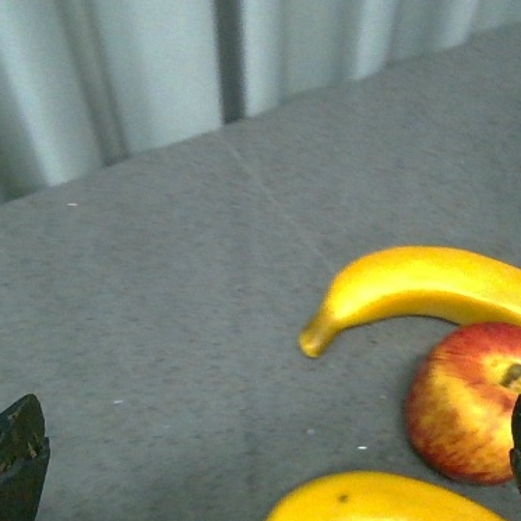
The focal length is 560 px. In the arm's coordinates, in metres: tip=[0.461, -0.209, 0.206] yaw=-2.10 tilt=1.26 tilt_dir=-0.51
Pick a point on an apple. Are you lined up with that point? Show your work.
Apple: pixel (483, 395)
Where the gripper would land if it went straight down: below the picture
Error right in the picture ≈ 0.097 m
Error up in the picture ≈ 0.073 m
Picture right, in the arm's axes = (cos(yaw), sin(yaw)) = (cos(-2.10), sin(-2.10)) = (-0.505, -0.863)
Picture up, in the arm's axes = (-sin(yaw), cos(yaw)) = (0.863, -0.505)
Move = error right × picture right + error up × picture up = 0.097 × (-0.505, -0.863) + 0.073 × (0.863, -0.505) = (0.014, -0.121) m
New position = tip + move = (0.461, -0.209) + (0.014, -0.121) = (0.475, -0.330) m
Distance to move = √(0.014² + (-0.121)²) = 0.122 m
Lined up (within 0.02 m)? 0.122 ≥ 0.02, so no
